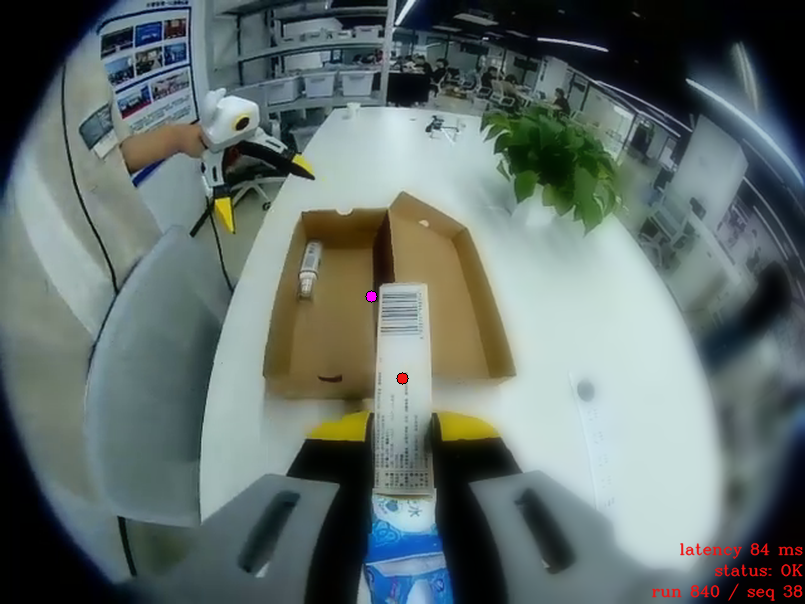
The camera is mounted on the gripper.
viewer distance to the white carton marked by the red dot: 4.9 in
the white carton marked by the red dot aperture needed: 1.1 in
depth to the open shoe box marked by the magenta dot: 16.9 in
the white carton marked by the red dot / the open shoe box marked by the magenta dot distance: 12.2 in
